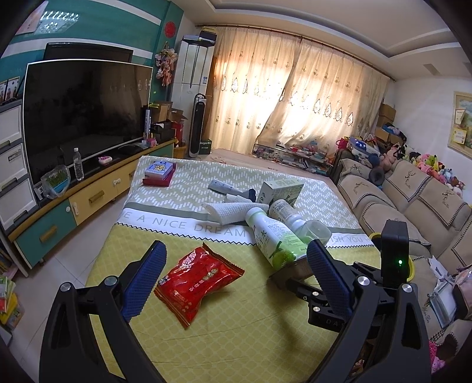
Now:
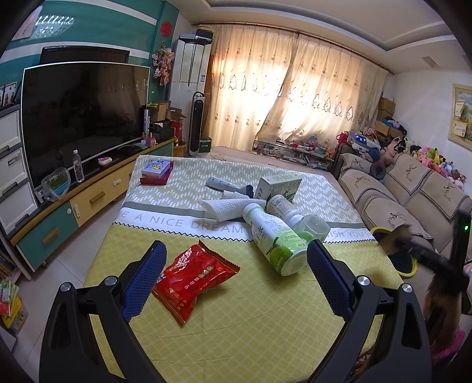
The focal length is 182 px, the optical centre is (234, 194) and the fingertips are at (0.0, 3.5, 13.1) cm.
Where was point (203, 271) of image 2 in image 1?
[208, 274]
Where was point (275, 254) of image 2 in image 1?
[278, 257]
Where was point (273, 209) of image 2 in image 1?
[275, 214]
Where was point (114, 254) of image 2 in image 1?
[117, 255]
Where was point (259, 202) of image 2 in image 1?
[262, 206]
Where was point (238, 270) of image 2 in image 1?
[242, 273]
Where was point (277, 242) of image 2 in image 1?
[281, 246]
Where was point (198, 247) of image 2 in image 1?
[203, 249]
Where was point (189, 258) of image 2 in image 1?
[193, 261]
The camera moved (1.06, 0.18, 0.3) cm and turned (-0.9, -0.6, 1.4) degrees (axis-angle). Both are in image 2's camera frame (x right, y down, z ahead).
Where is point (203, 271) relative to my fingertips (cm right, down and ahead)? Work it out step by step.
Same point in image 1: (208, 274)
Lens distortion: small
Corrected for the turn = (208, 274) rotated by (0.9, 0.6, -1.4) degrees = (212, 271)
Disparity in x = 212 - 203 = 9 px, too small to triangulate
Depth ≈ 20.9 cm
Right of the camera ≈ -3.8 cm
Down from the camera ≈ 9.6 cm
Offset = (right, down, depth) - fingertips = (-3.8, 9.6, 20.9) - (0.0, 3.5, 13.1) = (-3.8, 6.1, 7.8) cm
Between the fingers? no
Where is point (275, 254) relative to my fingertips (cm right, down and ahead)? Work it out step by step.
Same point in image 1: (278, 257)
Lens distortion: small
Corrected for the turn = (278, 257) rotated by (0.9, 0.6, -1.4) degrees = (281, 253)
Disparity in x = 281 - 275 = 6 px, too small to triangulate
Depth ≈ 23.9 cm
Right of the camera ≈ 5.8 cm
Down from the camera ≈ 8.3 cm
Offset = (right, down, depth) - fingertips = (5.8, 8.3, 23.9) - (0.0, 3.5, 13.1) = (5.8, 4.8, 10.8) cm
Between the fingers? no
